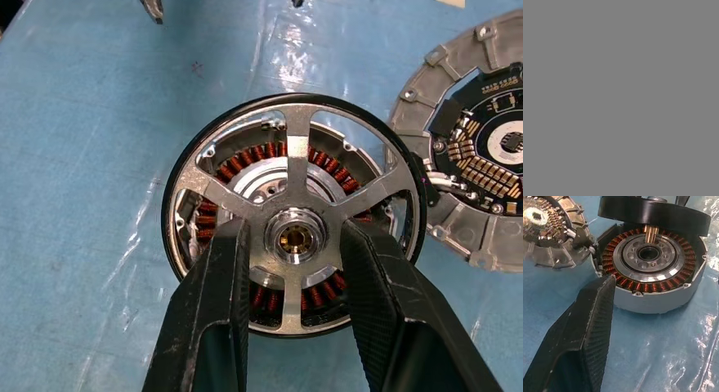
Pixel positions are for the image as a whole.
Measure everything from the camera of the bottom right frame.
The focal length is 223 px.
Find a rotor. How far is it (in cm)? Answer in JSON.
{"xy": [654, 214], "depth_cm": 14.1}
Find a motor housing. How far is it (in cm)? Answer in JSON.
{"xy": [648, 266], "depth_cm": 17.2}
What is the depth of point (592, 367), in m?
0.07
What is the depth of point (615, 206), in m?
0.15
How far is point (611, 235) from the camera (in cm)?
19.8
